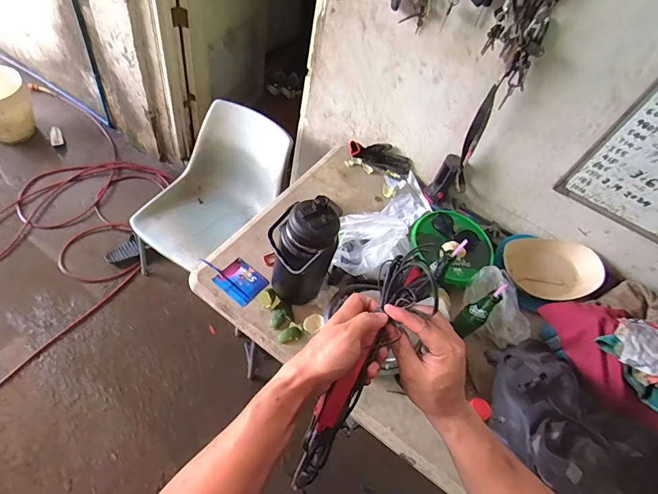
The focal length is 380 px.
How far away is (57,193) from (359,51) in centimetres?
171.6

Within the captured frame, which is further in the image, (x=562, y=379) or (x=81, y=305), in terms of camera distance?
(x=81, y=305)

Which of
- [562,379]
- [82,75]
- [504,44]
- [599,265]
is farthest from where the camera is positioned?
[82,75]

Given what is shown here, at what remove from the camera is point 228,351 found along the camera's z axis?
1.621 m

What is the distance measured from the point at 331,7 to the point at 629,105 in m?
0.785

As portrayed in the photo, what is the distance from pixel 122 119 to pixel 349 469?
6.883ft

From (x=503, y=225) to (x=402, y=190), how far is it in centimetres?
34.7

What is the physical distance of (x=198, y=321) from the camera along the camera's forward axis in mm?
1650

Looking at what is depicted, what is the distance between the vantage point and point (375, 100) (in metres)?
1.241

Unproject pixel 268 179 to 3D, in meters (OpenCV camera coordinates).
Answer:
(-0.235, -0.257, 1.457)

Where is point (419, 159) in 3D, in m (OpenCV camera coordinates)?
(0.289, -0.286, 1.277)

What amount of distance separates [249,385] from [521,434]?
3.671ft

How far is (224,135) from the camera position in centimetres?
147.1

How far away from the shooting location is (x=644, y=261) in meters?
1.126

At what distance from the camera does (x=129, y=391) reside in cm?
143.6

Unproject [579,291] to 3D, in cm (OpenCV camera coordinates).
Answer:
(73.1, 12.9, 118.0)

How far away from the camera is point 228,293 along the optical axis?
951 mm

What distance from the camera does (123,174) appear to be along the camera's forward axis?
2036mm

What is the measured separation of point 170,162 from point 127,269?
28.20 inches

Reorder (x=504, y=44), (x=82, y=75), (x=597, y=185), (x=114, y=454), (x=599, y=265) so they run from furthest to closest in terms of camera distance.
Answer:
(x=82, y=75), (x=114, y=454), (x=599, y=265), (x=597, y=185), (x=504, y=44)

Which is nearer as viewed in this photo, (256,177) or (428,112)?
(428,112)

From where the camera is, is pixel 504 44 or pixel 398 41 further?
pixel 398 41

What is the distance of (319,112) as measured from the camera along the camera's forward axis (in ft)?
4.526
